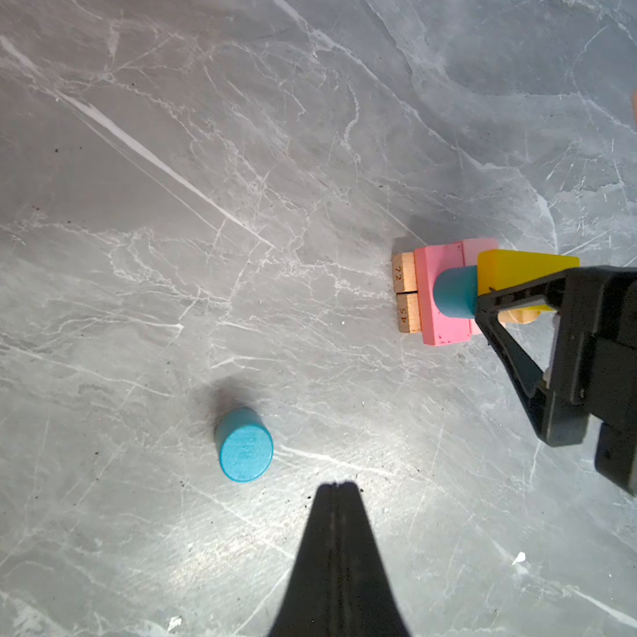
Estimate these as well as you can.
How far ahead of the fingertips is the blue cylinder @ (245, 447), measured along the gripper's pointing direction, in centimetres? Roughly 8.6 centimetres ahead of the tips.
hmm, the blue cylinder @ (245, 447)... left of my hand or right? Pretty sure it's left.
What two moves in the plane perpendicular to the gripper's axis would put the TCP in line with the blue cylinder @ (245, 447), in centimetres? Shift 4.6 centimetres to the left and 7.6 centimetres down.
